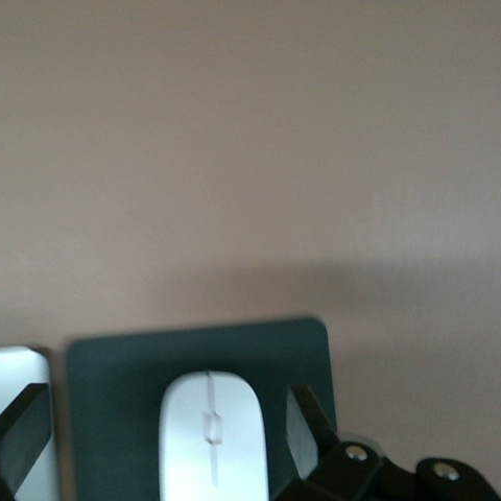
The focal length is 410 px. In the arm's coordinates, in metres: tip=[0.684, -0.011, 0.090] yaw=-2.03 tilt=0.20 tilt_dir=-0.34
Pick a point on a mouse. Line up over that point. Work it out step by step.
Mouse: pixel (213, 458)
Going straight down, the gripper lands at: (181, 369)
Offset right in the image ≈ 0.019 m
Offset up in the image ≈ -0.047 m
Image right, in the arm's axes = (cos(yaw), sin(yaw)) = (cos(-2.03), sin(-2.03)) = (-0.443, -0.896)
Image up, in the arm's axes = (-sin(yaw), cos(yaw)) = (0.896, -0.443)
Move = offset right * image right + offset up * image up = 0.019 * (-0.443, -0.896) + (-0.047) * (0.896, -0.443) = (-0.051, 0.004) m
Target = tip + move = (0.684, -0.011) + (-0.051, 0.004) = (0.633, -0.007) m
Length of the move = sqrt((-0.051)^2 + 0.004^2) = 0.051 m
Lined up before the move (within 0.02 m)? 0.051 >= 0.02, so no
